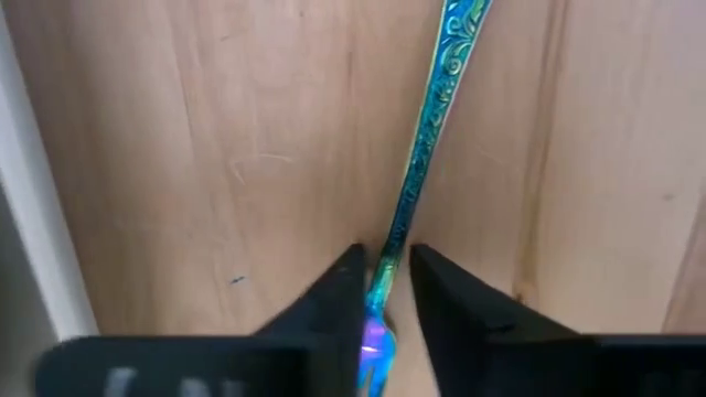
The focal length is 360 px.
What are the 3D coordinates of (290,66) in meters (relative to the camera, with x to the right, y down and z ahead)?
(-0.016, -0.032, 0.085)

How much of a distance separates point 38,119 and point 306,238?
7.6 centimetres

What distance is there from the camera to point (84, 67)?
0.287 ft

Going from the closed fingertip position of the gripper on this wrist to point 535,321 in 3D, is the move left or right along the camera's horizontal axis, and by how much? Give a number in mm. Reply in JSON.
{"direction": "right", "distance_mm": 20}

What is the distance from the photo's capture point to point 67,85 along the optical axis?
0.291 feet

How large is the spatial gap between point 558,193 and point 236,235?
0.289 feet

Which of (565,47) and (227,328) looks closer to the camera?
(565,47)

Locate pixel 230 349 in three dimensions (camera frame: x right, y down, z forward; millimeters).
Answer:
(-12, 14, 35)

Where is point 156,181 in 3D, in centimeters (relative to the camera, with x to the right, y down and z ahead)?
(-5.5, -0.6, 9.7)

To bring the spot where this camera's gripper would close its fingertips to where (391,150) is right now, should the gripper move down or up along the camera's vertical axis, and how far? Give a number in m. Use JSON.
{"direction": "up", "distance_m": 0.032}

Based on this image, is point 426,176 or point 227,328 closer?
point 426,176

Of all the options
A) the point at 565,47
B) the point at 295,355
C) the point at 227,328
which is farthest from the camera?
the point at 227,328

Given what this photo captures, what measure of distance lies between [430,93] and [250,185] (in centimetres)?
5.2

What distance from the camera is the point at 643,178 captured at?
89 millimetres

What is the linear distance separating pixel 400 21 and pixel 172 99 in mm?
59

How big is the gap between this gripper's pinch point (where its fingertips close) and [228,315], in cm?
5.4

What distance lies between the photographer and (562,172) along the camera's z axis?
3.58 inches

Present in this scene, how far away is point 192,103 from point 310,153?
0.105 feet

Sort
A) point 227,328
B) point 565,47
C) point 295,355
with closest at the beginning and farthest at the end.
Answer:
point 295,355, point 565,47, point 227,328

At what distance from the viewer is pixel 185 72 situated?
0.087 m

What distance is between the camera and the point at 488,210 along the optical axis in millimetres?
96

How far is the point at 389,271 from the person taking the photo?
0.100m

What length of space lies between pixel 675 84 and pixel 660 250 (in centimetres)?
4.3

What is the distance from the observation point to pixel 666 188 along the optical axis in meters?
0.090

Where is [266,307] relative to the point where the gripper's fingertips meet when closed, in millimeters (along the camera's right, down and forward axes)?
(-38, 14, 2)

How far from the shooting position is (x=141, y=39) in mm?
85
